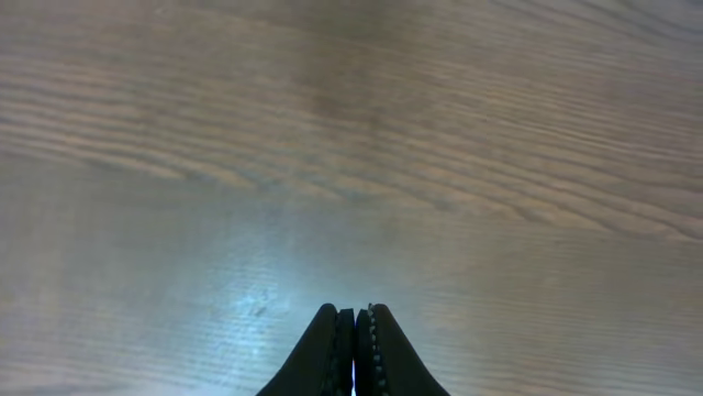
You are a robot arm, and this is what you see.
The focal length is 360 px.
Q: How far is pixel (182, 67) from where the picture was taken?
A) 492 millimetres
B) 298 millimetres
A: B)
Q: Who's farther from the camera here, pixel (582, 204) or pixel (95, 294)?
A) pixel (582, 204)
B) pixel (95, 294)
A: A)
Q: Looking at this photo, what's the depth of pixel (547, 29)?
A) 337 millimetres
B) 120 millimetres
C) 201 millimetres
A: A)
Q: Can you tell how far pixel (478, 370) is from the camera?
A) 340 millimetres
B) 173 millimetres
C) 45 millimetres
D) 88 millimetres
A: A)
Q: Any idea how far pixel (182, 67) is from pixel (620, 330)?
A) 483 millimetres
B) 113 millimetres
C) 998 millimetres
D) 234 millimetres
A: A)
Q: Taking depth into account, what's the distance between pixel (389, 175) and pixel (478, 370)?
A) 719 millimetres
B) 110 millimetres
C) 384 millimetres
D) 206 millimetres
A: D)
